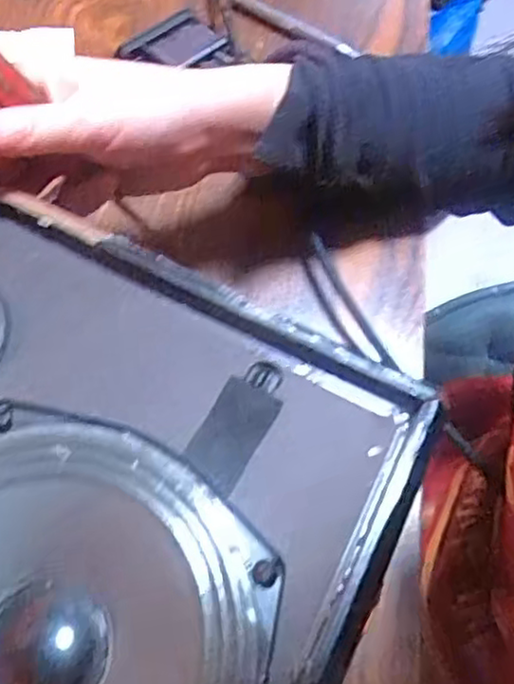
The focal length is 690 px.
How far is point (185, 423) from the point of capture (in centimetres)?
23.3

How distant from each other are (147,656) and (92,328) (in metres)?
0.109

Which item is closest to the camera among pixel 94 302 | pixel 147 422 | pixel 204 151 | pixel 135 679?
pixel 135 679

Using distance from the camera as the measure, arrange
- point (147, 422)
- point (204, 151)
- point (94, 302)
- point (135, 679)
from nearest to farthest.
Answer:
point (135, 679), point (147, 422), point (94, 302), point (204, 151)

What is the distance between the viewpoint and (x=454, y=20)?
39.31 inches

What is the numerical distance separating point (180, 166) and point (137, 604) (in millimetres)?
178

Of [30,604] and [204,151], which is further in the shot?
[204,151]

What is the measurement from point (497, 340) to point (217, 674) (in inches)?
17.31

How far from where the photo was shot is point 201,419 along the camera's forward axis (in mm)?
233

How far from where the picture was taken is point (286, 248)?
0.365 m

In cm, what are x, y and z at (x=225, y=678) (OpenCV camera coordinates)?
(-0.9, 9.2, 19.9)

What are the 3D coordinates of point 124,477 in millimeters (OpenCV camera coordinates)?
(-43, 43, 225)

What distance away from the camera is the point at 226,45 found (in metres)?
0.427

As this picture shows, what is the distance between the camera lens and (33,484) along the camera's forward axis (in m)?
0.223

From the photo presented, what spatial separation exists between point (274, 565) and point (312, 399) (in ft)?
0.184

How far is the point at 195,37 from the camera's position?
427 mm

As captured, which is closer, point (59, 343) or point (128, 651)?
point (128, 651)

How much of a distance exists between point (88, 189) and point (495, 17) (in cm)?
151.6

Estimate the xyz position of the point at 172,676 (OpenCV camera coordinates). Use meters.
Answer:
(-0.024, 0.093, 0.201)

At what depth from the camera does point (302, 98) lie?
303mm

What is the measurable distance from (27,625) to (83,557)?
0.028m

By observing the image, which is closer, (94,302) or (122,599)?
(122,599)

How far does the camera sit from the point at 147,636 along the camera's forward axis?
20.9cm
